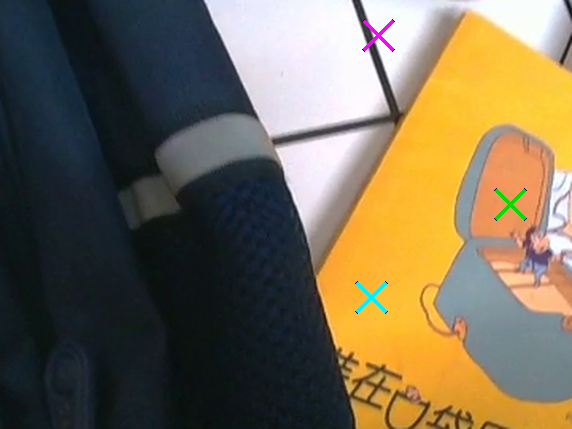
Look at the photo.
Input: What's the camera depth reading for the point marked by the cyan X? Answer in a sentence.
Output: Relative to the camera, the point marked by the cyan X sits at a depth of 214 millimeters.
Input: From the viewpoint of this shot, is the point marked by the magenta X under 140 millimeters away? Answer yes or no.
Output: No.
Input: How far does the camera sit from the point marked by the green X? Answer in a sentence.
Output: Looking through the camera, the point marked by the green X is about 235 millimeters away.
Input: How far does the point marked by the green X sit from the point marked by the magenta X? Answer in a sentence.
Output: The point marked by the magenta X and the point marked by the green X sit about 86 millimeters from each other.
